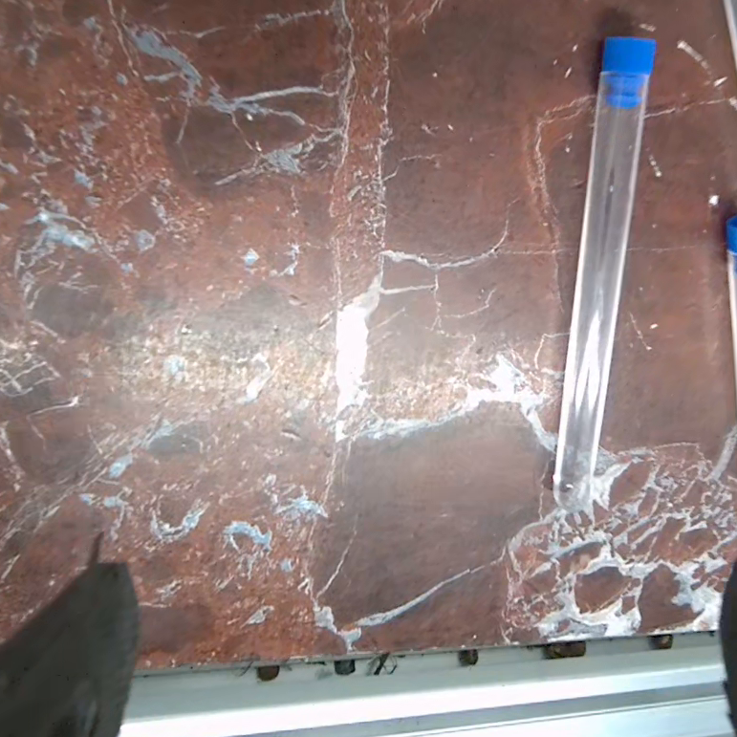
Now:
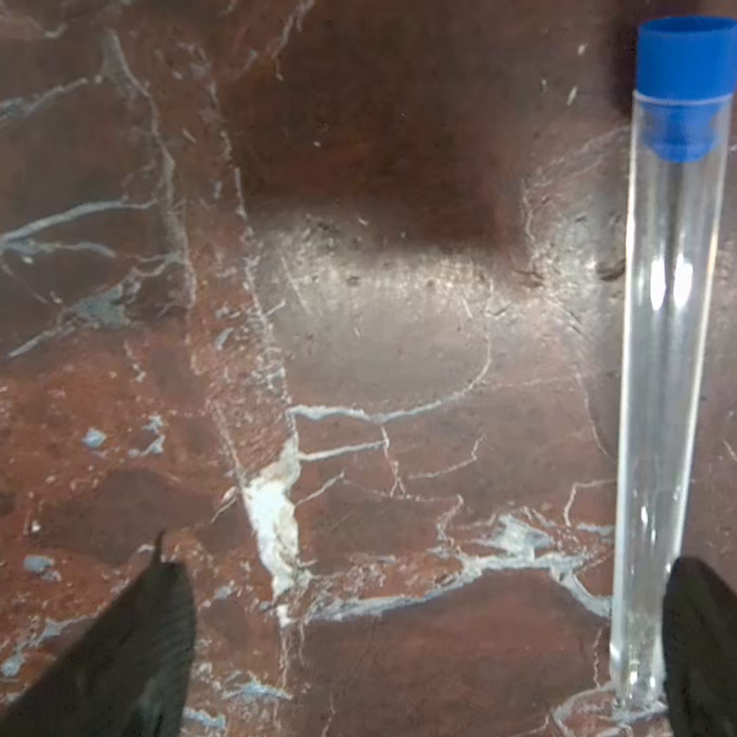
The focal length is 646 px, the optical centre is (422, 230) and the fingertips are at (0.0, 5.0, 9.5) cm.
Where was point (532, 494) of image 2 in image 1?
[517, 340]
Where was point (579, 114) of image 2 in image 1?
[571, 83]
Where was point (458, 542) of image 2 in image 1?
[467, 374]
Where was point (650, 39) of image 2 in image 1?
[613, 41]
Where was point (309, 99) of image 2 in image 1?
[436, 48]
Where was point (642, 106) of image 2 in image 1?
[606, 80]
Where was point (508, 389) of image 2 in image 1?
[513, 255]
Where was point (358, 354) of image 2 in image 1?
[432, 217]
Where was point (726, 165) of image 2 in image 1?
[642, 124]
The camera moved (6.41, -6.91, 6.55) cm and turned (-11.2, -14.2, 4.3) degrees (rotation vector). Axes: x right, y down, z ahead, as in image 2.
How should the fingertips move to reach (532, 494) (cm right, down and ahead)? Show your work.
In image 1: (517, 340)
Lens distortion: small
Without the rotation = (517, 340) rotated by (11.2, 14.2, -4.3) degrees = (692, 201)
Parallax in y = 201 - 494 = -293 px
Pixels from centre = 201 - 230 = -29 px
Depth = (focal length · move down - pixels from centre · move ahead) / parallax = (646 · (-6.91) - (-29) · 6.55) / (-293) = (-4463.86 - (-189.95)) / (-293) = -4273.91 / (-293) = 14.6 cm
Right of the camera ≈ 2.5 cm
Down from the camera ≈ 5.6 cm
Offset = (right, down, depth) - fingertips = (2.5, 5.6, 14.6) - (0.0, 5.0, 9.5) = (2.5, 0.6, 5.1) cm
Is that point where the fingertips would close? no
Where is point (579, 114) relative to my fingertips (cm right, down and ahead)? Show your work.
In image 1: (571, 83)
Lens distortion: small
Without the rotation = (571, 83) rotated by (11.2, 14.2, -4.3) degrees = (754, -100)
Parallax in y = -100 - 114 = -214 px
Pixels from centre = -100 - 230 = -330 px
Depth = (focal length · move down - pixels from centre · move ahead) / parallax = (646 · (-6.91) - (-330) · 6.55) / (-214) = (-4463.86 - (-2161.5)) / (-214) = -2302.36 / (-214) = 10.8 cm
Right of the camera = (x - centre x) · depth / focal length = (579 - 422) · 10.8 / 646 = 2.6 cm
Down from the camera = (y - centre y) · depth / focal length = (114 - 230) · 10.8 / 646 = -1.9 cm
Offset = (right, down, depth) - fingertips = (2.6, -1.9, 10.8) - (0.0, 5.0, 9.5) = (2.6, -6.9, 1.3) cm
Is that point where the fingertips would close? no
